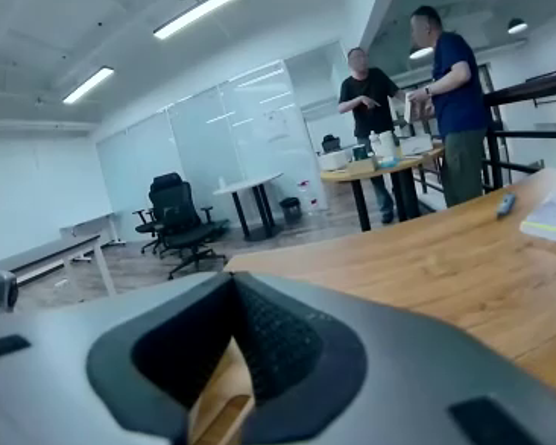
<question>How far back from the lens is pixel (93, 128), in feet?</question>
<answer>approximately 12.4 ft</answer>
<question>Who's closer to the camera, pixel (101, 82) or pixel (47, 0)?</question>
<answer>pixel (47, 0)</answer>
<question>Compared with pixel (262, 8), is pixel (303, 255) farther from the camera? Write 1 for yes and 0 for no.</question>
<answer>0</answer>
<question>Using depth, how far is pixel (93, 128) from pixel (101, 82), in feet?</question>
<answer>approximately 3.6 ft</answer>
<question>I want to know how far pixel (262, 8) is from pixel (47, 0). (Unit: feet)</question>
<answer>approximately 10.3 ft</answer>
